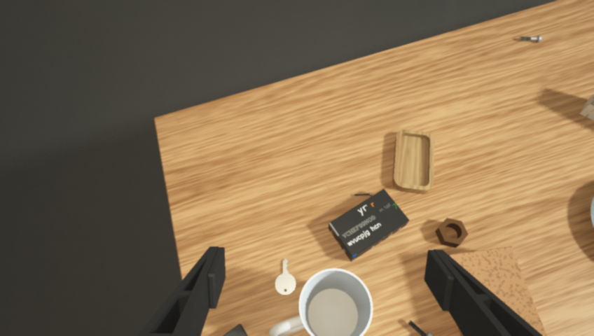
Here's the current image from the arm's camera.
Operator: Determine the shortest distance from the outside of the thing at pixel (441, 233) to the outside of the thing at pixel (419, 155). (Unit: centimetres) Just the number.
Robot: 4
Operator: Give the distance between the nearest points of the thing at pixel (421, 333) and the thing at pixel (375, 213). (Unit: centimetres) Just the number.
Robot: 9
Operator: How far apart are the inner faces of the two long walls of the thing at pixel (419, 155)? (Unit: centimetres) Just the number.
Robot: 4
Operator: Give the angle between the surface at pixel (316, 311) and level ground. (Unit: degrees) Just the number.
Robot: 0
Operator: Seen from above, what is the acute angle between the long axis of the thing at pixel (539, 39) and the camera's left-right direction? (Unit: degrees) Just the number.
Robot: 7
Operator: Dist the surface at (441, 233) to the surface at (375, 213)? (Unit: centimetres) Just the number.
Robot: 9
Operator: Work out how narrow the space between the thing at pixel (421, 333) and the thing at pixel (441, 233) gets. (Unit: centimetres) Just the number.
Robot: 11
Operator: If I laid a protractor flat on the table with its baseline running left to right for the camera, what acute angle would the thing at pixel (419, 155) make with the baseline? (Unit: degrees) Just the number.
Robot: 80
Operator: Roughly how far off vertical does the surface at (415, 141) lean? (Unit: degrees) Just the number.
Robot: 90
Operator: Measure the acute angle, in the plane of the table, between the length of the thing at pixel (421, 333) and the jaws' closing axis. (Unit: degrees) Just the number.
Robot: 43
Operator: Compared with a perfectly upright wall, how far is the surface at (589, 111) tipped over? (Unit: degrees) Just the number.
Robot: 0
